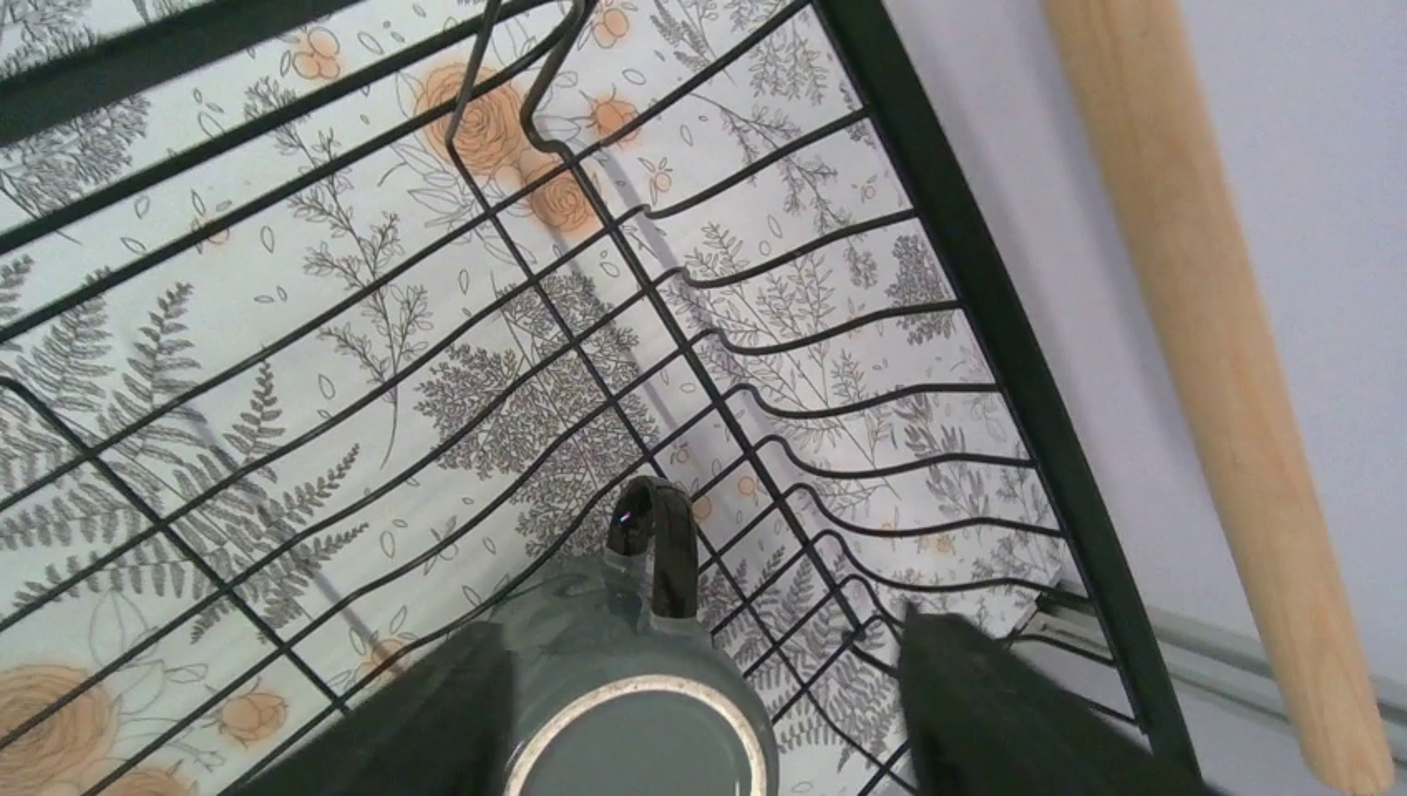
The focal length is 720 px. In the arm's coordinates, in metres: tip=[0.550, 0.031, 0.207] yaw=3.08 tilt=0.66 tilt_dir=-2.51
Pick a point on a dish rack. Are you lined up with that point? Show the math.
Dish rack: at (100, 70)
Where the gripper would land if it went straight down: (459, 479)
Error right in the image ≈ -0.100 m
Error up in the image ≈ 0.130 m
Image right, in the arm's axes = (cos(yaw), sin(yaw)) = (cos(3.08), sin(3.08)) = (-0.998, 0.062)
Image up, in the arm's axes = (-sin(yaw), cos(yaw)) = (-0.062, -0.998)
Move = error right * image right + error up * image up = -0.100 * (-0.998, 0.062) + 0.130 * (-0.062, -0.998) = (0.092, -0.136) m
Target = tip + move = (0.550, 0.031) + (0.092, -0.136) = (0.642, -0.105) m
Distance to move = sqrt(0.092^2 + (-0.136)^2) = 0.164 m
Lined up (within 0.02 m)? 0.164 >= 0.02, so no
